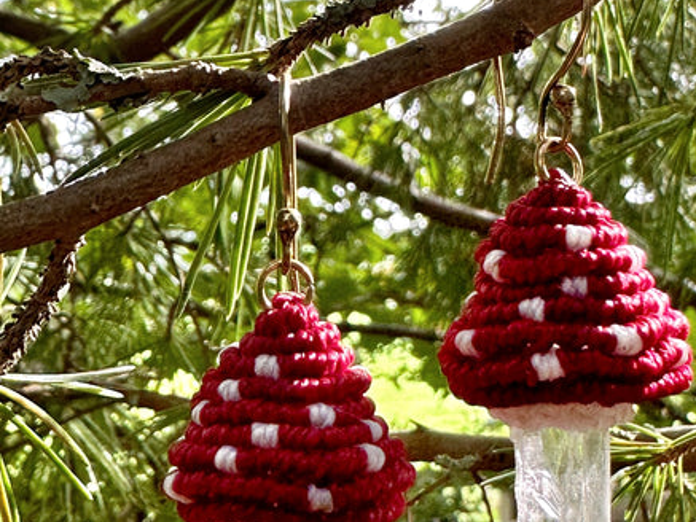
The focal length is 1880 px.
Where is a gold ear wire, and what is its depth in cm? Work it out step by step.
Pixel: (289, 212)
Opposite edges: (269, 304), (285, 72)
Size in the image = √((285 - 269)² + (304 - 72)²) = 233 px
Physical size ≈ 2.2 cm
Depth = focal length · physical size / size in the image = 1880 · 2.2 / 233 = 17.8 cm
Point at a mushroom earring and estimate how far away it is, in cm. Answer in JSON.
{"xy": [287, 487], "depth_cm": 16.6}
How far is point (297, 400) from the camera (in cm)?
17.0
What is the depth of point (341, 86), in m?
0.172
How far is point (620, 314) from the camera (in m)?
0.170
